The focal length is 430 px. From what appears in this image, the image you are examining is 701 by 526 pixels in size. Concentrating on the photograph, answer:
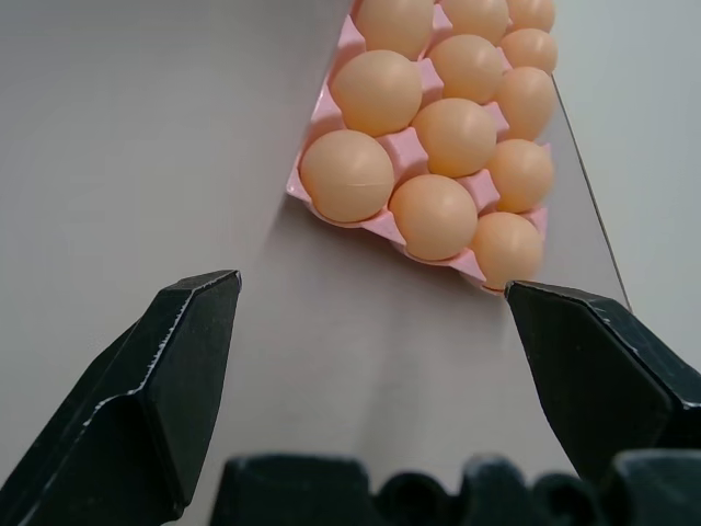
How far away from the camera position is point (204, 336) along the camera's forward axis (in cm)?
7.7

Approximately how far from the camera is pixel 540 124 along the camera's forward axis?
0.799 ft

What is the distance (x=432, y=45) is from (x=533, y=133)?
0.248 ft

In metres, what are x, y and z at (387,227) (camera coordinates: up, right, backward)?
(0.015, 0.018, -0.186)

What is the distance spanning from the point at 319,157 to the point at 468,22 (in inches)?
5.49

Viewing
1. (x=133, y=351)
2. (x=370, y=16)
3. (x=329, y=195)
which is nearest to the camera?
(x=133, y=351)

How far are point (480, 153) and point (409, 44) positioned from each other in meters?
0.068

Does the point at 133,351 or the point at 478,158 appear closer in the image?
the point at 133,351

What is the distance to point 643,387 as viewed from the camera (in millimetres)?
60

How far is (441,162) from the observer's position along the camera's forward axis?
20.8 cm

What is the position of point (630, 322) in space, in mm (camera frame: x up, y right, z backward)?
(-10, 45, -68)

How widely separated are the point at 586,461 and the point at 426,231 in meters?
0.123

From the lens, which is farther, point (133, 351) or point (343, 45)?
point (343, 45)

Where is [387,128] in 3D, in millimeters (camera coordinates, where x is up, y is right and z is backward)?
(61, 19, -199)

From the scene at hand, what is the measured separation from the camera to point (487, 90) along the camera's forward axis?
228 millimetres

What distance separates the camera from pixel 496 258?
199 millimetres

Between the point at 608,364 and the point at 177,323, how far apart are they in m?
0.067

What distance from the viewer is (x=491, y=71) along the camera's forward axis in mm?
226

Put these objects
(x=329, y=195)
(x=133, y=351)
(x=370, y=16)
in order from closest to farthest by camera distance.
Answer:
(x=133, y=351) → (x=329, y=195) → (x=370, y=16)

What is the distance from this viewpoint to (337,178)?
6.88 inches

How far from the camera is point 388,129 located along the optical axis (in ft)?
0.652

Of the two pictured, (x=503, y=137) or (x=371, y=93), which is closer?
(x=371, y=93)
